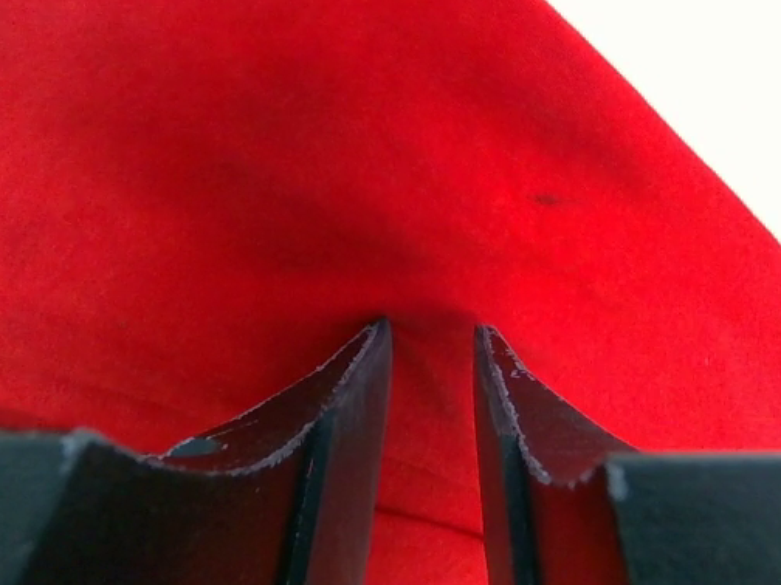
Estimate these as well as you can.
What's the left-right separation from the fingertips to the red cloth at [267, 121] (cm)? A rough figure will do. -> left by 4
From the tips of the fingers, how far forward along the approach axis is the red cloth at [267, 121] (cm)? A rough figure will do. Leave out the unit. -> 3
